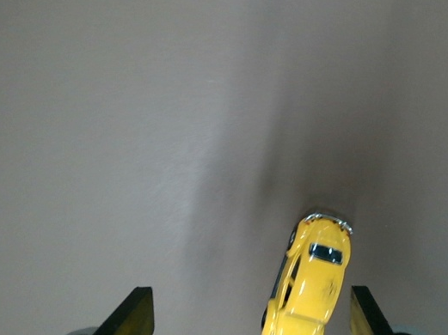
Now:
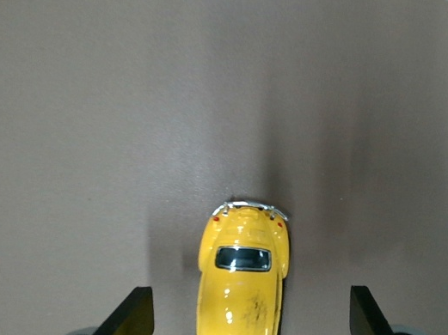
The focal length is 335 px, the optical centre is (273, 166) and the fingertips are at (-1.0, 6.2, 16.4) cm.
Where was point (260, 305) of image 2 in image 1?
[333, 285]
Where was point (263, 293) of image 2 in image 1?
[336, 278]
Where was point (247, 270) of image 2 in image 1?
[326, 261]
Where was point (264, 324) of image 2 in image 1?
[333, 297]
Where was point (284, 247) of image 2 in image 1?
[348, 250]
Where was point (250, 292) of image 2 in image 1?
[329, 275]
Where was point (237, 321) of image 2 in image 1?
[318, 292]
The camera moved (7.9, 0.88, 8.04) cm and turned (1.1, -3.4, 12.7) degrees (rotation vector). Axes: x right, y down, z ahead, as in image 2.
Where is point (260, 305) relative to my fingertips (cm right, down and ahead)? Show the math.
In image 1: (333, 285)
Lens distortion: small
With the camera's turn undone = (333, 285) rotated by (-1.1, 3.4, -12.7) degrees = (380, 275)
Shift in x = 380 − 260 = 120 px
Pixels from centre = 380 − 273 = 107 px
Depth = (focal length × move right − pixels from centre × move ahead) / shift = (335 × 7.9 − 107 × 8.04) / 120 = (2646.5 − 860.28) / 120 = 1786.22 / 120 = 14.9 cm
Right of the camera = (x − centre x) × depth / focal length = (260 − 273) × 14.9 / 335 = -0.6 cm
Down from the camera = (y − centre y) × depth / focal length = (305 − 166) × 14.9 / 335 = 6.2 cm
From the fingertips = (right, down, depth) − fingertips = (-0.6, 6.2, 14.9) − (-1.0, 6.2, 16.4) = (0.4, 0.0, -1.5) cm
Between the fingers? yes
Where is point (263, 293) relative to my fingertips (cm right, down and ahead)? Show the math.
In image 1: (336, 278)
Lens distortion: small
With the camera's turn undone = (336, 278) rotated by (-1.1, 3.4, -12.7) degrees = (382, 268)
Shift in x = 382 − 263 = 119 px
Pixels from centre = 382 − 273 = 109 px
Depth = (focal length × move right − pixels from centre × move ahead) / shift = (335 × 7.9 − 109 × 8.04) / 119 = (2646.5 − 876.36) / 119 = 1770.14 / 119 = 14.9 cm
Right of the camera = (x − centre x) × depth / focal length = (263 − 273) × 14.9 / 335 = -0.4 cm
Down from the camera = (y − centre y) × depth / focal length = (293 − 166) × 14.9 / 335 = 5.6 cm
From the fingertips = (right, down, depth) − fingertips = (-0.4, 5.6, 14.9) − (-1.0, 6.2, 16.4) = (0.6, -0.6, -1.5) cm
Between the fingers? yes
